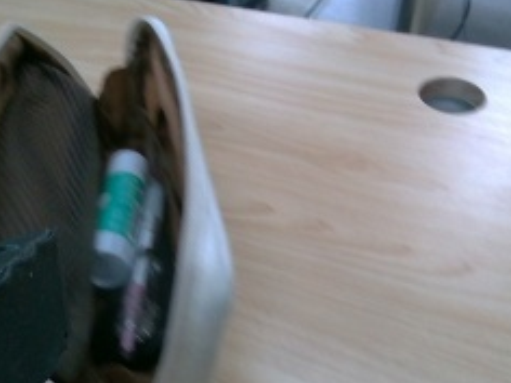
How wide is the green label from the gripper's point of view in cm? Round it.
2 cm

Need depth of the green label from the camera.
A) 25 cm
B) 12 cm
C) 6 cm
A)

